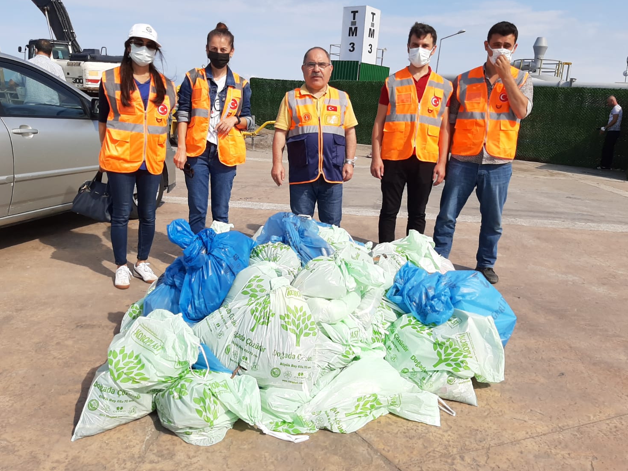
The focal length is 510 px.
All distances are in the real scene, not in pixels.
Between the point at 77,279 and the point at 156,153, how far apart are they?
1172 mm

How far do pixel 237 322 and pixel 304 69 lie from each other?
6.70 feet

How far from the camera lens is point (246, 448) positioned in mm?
2182

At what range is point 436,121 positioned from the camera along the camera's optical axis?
4.11 metres

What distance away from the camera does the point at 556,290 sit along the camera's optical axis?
426 centimetres

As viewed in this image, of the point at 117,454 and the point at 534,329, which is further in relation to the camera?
the point at 534,329

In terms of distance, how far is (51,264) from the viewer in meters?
4.21

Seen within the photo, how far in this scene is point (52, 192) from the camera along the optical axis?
4.46m

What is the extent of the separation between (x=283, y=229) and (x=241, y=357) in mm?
1210

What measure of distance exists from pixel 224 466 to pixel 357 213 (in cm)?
468

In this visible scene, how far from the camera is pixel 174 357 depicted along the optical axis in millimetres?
2223

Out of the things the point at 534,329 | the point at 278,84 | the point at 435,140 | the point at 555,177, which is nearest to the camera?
the point at 534,329

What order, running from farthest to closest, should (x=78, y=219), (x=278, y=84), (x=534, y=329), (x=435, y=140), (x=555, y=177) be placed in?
(x=278, y=84)
(x=555, y=177)
(x=78, y=219)
(x=435, y=140)
(x=534, y=329)

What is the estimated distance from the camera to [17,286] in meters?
3.74

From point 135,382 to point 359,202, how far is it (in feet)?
17.7

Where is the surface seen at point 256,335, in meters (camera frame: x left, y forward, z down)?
(0.27, 2.37, 0.46)

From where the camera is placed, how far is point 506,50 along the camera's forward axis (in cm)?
381

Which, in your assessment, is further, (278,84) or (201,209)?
(278,84)

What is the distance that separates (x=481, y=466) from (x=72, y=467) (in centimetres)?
165

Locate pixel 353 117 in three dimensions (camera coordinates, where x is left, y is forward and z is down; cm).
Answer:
(-31, 401, -93)

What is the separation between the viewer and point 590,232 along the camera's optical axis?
6.16 meters

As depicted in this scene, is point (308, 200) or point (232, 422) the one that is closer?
point (232, 422)

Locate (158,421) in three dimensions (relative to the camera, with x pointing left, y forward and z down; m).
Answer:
(0.70, 2.33, 0.84)
